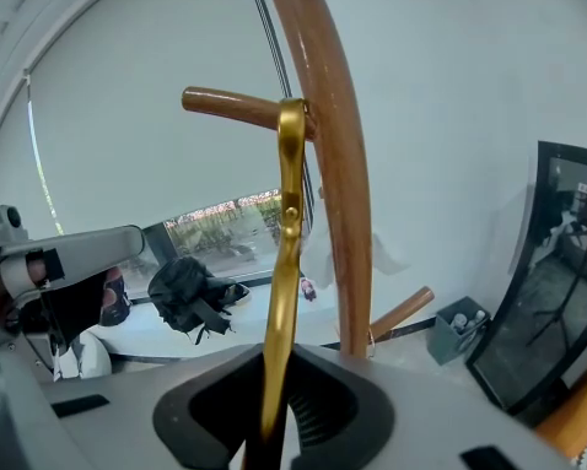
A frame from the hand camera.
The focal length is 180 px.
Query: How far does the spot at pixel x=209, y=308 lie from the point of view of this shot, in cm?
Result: Close to 78.4 cm.
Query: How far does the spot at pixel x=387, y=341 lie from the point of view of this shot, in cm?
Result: Close to 95.0 cm.
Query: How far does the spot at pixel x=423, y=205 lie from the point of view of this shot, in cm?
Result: Close to 69.4 cm.
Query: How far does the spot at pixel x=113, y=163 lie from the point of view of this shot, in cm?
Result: Close to 71.9 cm.
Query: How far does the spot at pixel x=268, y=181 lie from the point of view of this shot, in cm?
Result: Close to 84.3 cm.
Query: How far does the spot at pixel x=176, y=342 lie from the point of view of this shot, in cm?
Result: Close to 87.2 cm.
